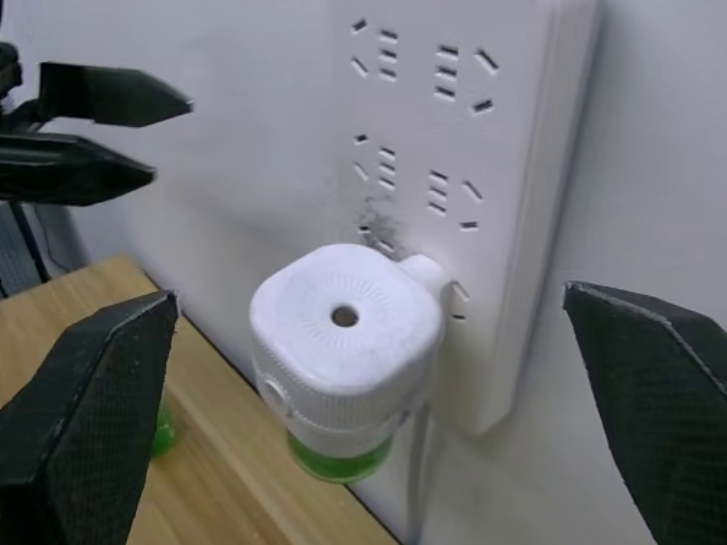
Who is nearer to the camera, the spot at pixel (461, 38) or the spot at pixel (415, 538)?
[A] the spot at pixel (415, 538)
[B] the spot at pixel (461, 38)
Answer:
[B] the spot at pixel (461, 38)
What distance separates the spot at pixel (548, 191) from the camera?
[A] 16.0 centimetres
[B] 10.7 centimetres
Answer:
[A] 16.0 centimetres
What depth would a depth sensor at the camera report for the spot at pixel (716, 519)?
[A] 7.0 centimetres
[B] 1.6 centimetres
[C] 3.3 centimetres
[D] 0.8 centimetres
Answer:
[A] 7.0 centimetres
Need depth of the spot at pixel (565, 112) from the camera.
[A] 14.6 centimetres
[B] 26.6 centimetres
Answer:
[A] 14.6 centimetres
What is the true 3D distance from the spot at pixel (716, 519) to the spot at pixel (461, 38)?
[A] 24.0 centimetres
[B] 11.8 centimetres
Answer:
[B] 11.8 centimetres
The spot at pixel (74, 284) closer than the spot at pixel (503, 77)?
[A] No
[B] Yes
Answer:
[A] No
Give an estimate of the distance between the spot at pixel (74, 284) and the spot at pixel (503, 77).
[A] 195.8 centimetres
[B] 59.1 centimetres
[C] 107.6 centimetres
[D] 356.4 centimetres
Answer:
[B] 59.1 centimetres
